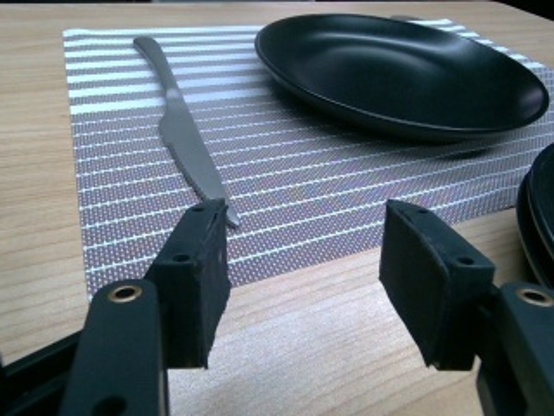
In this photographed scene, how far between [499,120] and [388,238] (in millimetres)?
197

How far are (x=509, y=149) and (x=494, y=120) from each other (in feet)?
0.079

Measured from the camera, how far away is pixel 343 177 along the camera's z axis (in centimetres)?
20.8

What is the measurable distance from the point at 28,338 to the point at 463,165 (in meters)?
0.236

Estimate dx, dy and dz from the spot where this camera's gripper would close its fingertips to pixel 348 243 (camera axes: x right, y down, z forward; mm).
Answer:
(25, 8, 58)

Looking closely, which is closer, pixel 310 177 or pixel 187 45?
pixel 310 177

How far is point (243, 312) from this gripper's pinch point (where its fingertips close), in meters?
0.045

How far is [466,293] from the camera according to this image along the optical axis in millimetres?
69

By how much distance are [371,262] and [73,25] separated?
13.30 inches

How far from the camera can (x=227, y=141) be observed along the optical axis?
22.2 centimetres

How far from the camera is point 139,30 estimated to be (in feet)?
1.116

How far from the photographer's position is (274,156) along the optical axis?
0.215 meters

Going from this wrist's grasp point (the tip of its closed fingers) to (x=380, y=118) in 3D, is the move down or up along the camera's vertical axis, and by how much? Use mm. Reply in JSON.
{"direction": "up", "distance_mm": 56}

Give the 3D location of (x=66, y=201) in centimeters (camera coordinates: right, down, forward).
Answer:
(-9.7, -0.3, 17.0)

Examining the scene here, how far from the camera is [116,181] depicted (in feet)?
0.606

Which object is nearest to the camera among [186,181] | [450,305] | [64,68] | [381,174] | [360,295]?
[450,305]

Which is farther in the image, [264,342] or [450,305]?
[264,342]

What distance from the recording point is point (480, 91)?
29.4 cm

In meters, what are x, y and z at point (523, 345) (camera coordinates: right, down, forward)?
(0.036, 0.020, 0.055)

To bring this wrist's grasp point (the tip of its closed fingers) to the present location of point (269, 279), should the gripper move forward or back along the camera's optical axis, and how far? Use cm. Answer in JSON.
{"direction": "forward", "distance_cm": 3.8}

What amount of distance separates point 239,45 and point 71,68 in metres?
0.143

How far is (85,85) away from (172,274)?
9.25 inches

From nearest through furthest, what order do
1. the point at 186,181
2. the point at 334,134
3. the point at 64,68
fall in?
the point at 186,181 → the point at 334,134 → the point at 64,68

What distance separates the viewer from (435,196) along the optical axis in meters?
0.205

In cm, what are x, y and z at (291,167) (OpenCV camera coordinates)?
(0.8, -2.3, 20.9)

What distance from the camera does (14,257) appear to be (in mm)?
145
